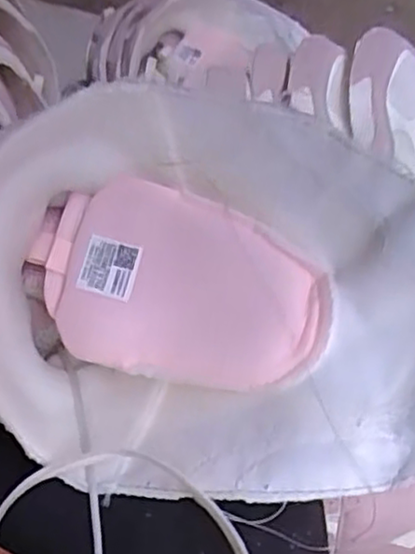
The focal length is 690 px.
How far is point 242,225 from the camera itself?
0.300 m

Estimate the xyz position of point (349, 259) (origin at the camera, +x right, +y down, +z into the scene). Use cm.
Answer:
(5.6, -0.6, 27.9)

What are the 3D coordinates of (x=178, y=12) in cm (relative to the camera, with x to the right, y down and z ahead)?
(-3.1, -27.5, 77.7)

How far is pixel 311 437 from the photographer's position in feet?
0.901

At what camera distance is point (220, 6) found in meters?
0.751

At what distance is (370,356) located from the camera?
283 millimetres

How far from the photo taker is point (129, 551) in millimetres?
274

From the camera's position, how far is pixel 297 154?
275mm

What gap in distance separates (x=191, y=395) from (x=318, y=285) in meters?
0.074

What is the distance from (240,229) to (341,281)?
0.160 ft

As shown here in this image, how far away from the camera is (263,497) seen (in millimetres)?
264

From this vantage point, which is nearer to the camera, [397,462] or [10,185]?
[397,462]

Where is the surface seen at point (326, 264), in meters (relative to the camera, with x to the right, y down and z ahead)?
(0.049, -0.005, 0.288)

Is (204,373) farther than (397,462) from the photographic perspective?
Yes

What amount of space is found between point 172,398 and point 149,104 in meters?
0.126

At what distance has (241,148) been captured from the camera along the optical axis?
0.286 m

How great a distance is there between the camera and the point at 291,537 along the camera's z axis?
28.6 centimetres

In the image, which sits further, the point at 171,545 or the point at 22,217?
the point at 22,217

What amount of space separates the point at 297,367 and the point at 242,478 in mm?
53

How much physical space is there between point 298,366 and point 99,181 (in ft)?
0.410

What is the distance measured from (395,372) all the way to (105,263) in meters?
0.135
